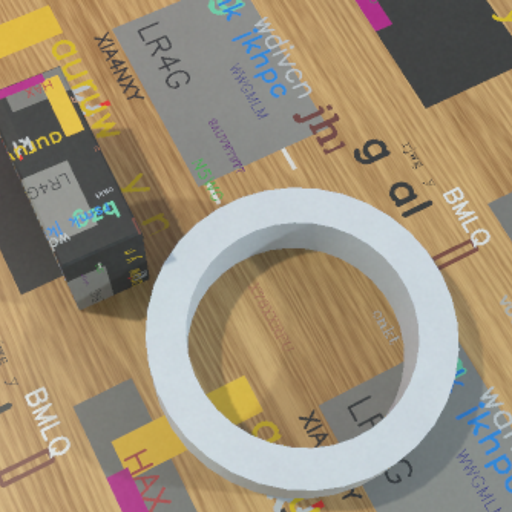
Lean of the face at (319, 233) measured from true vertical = 0 degrees
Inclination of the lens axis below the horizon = 69 degrees
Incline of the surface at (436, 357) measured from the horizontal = 0 degrees
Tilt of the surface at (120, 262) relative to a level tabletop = 90 degrees
